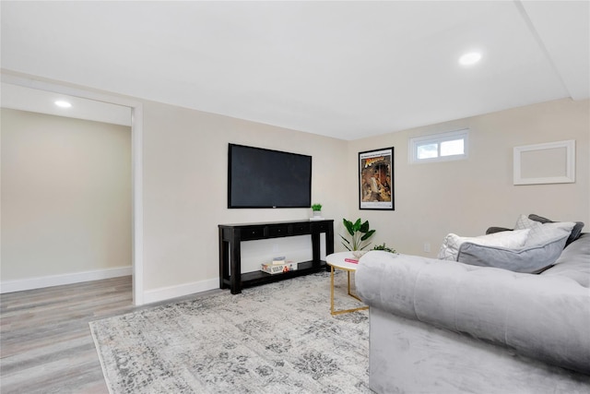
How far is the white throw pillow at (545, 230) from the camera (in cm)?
156.6
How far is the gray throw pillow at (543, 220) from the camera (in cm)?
206.7
